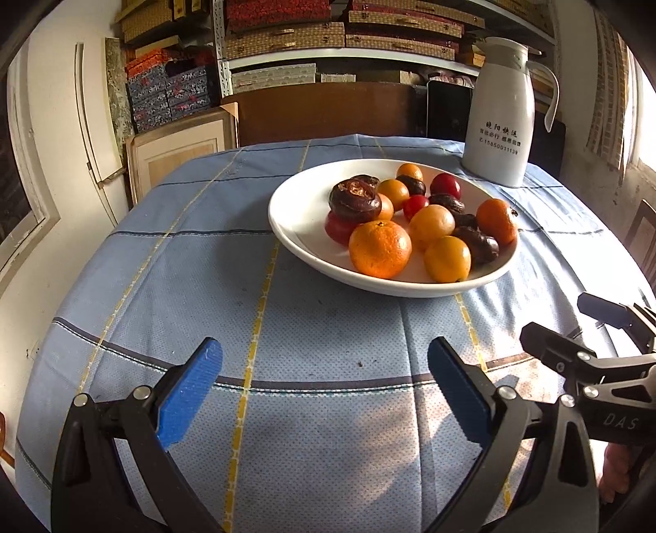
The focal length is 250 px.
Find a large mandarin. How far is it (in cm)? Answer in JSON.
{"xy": [380, 248], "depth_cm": 16.8}
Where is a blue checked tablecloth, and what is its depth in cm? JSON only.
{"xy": [204, 295], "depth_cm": 20.0}
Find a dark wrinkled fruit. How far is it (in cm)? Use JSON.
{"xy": [355, 199], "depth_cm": 18.1}
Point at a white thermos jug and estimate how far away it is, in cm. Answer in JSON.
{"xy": [499, 119], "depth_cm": 30.1}
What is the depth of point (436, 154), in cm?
46.2
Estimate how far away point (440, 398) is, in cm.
12.8
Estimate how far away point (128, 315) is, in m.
0.18
